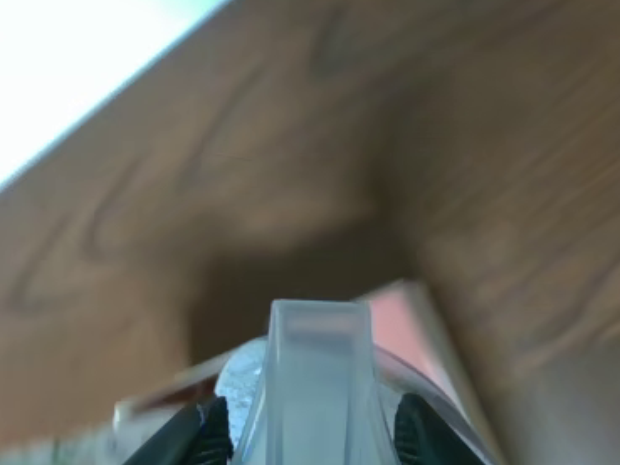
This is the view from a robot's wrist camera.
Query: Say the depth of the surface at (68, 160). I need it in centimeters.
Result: About 46.8 cm.
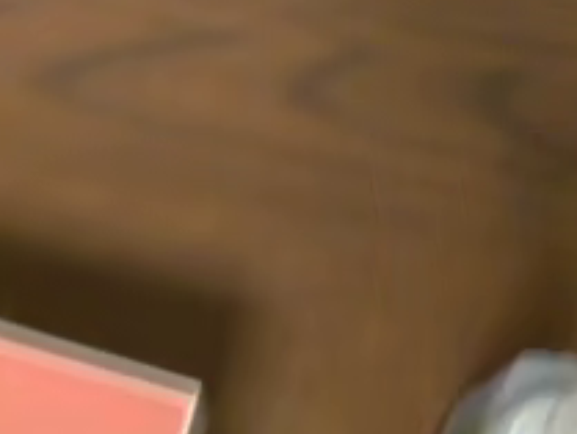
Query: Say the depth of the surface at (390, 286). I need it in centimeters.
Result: About 44.3 cm.
